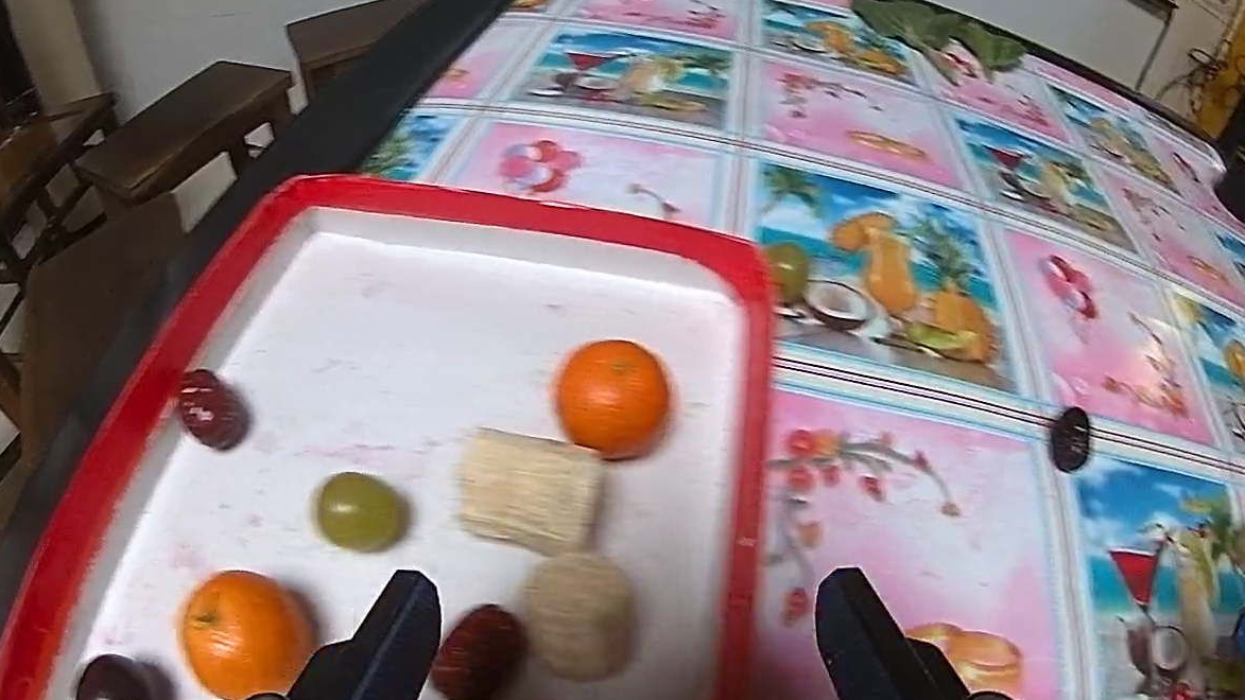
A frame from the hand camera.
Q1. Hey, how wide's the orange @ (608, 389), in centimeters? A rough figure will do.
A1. About 3 cm.

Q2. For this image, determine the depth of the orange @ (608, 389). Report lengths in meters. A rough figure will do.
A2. About 0.19 m.

